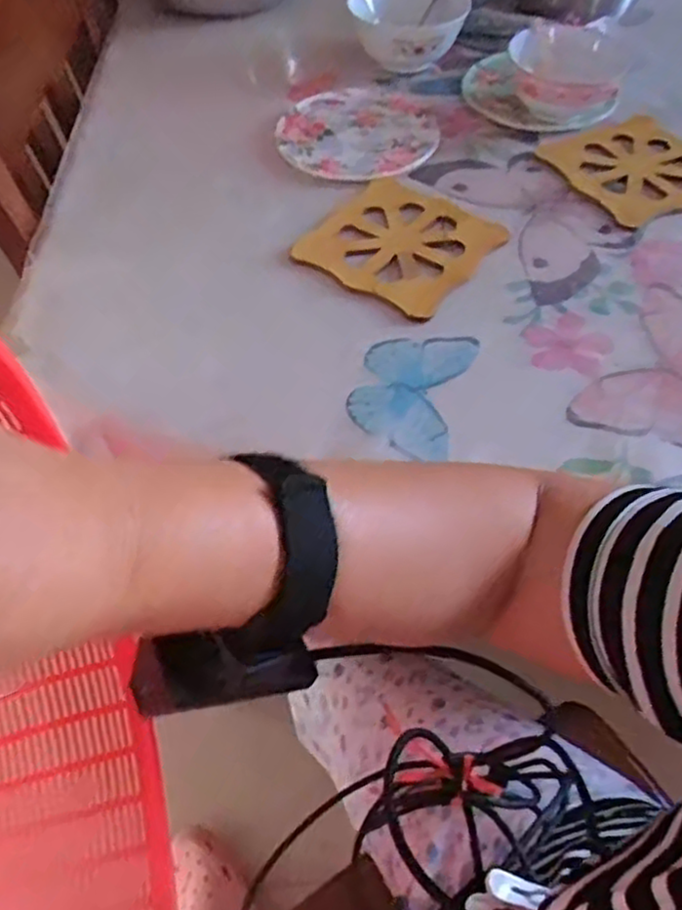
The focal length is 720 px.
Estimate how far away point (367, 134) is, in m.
0.700
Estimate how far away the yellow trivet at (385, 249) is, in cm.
61.6
